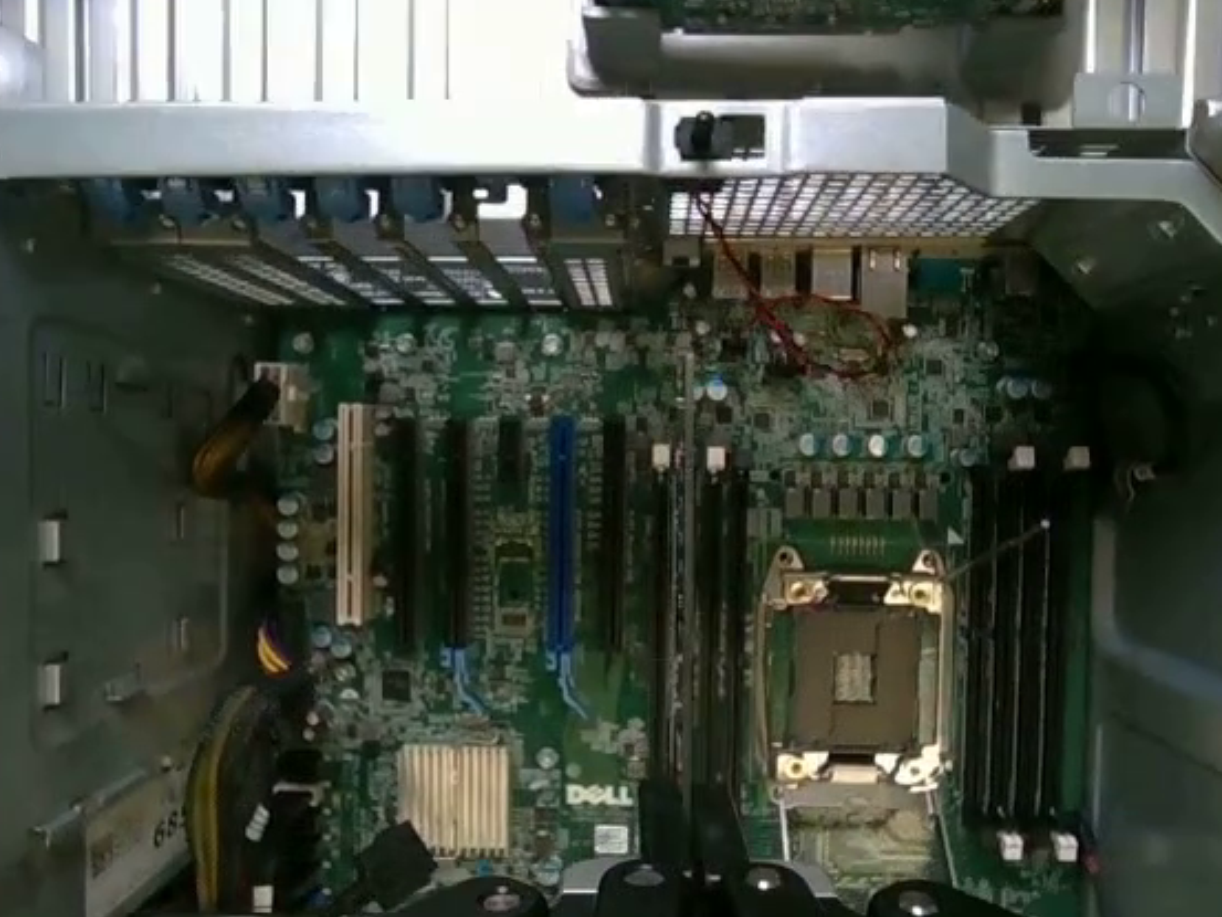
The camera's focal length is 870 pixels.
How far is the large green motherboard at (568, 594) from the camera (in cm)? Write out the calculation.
Physical span ≈ 32.0 cm
Edges: (281, 594), (1083, 594)
Apparent span = 1083 − 281 = 802 px
Depth = focal length × physical span ÷ apparent span = 870 × 32.0 ÷ 802 = 34.7 cm
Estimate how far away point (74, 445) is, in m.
0.24
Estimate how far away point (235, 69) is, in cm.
36.3
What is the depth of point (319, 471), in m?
0.35
